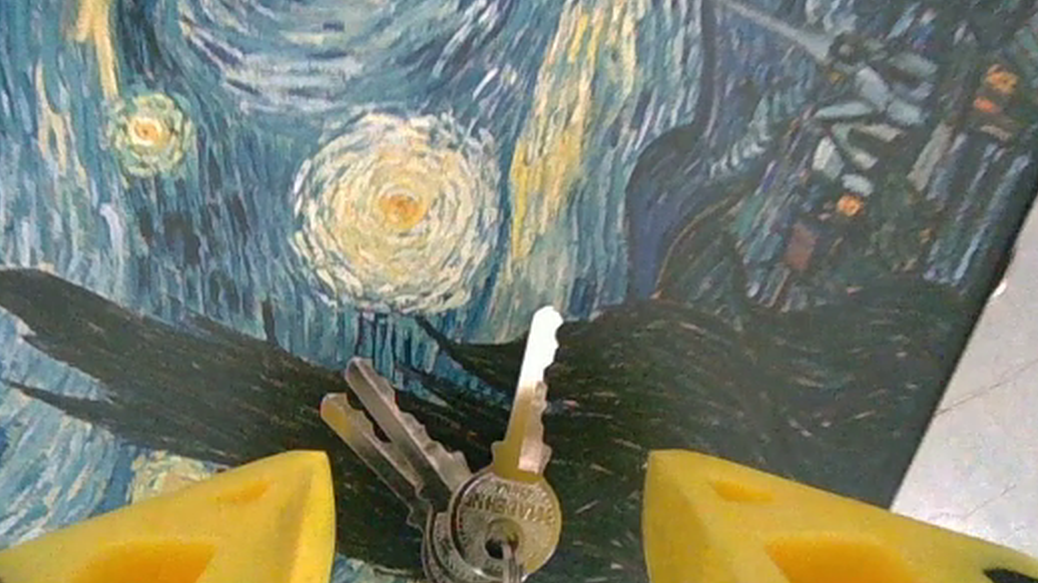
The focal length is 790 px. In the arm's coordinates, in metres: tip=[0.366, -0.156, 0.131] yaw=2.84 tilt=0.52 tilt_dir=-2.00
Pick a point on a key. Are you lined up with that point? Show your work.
Key: at (505, 501)
Going straight down, the gripper lands at: (475, 434)
Offset right in the picture: about 0.005 m
Offset up in the picture: about -0.008 m
Picture right, in the arm's axes = (cos(yaw), sin(yaw)) = (cos(2.84), sin(2.84)) = (-0.955, 0.297)
Picture up, in the arm's axes = (-sin(yaw), cos(yaw)) = (-0.297, -0.955)
Move = offset right * picture right + offset up * picture up = 0.005 * (-0.955, 0.297) + (-0.008) * (-0.297, -0.955) = (-0.002, 0.009) m
Goal = tip + move = (0.366, -0.156) + (-0.002, 0.009) = (0.364, -0.147) m
Distance to move = sqrt((-0.002)^2 + 0.009^2) = 0.009 m
Lined up (within 0.02 m)? 0.009 < 0.02, so yes
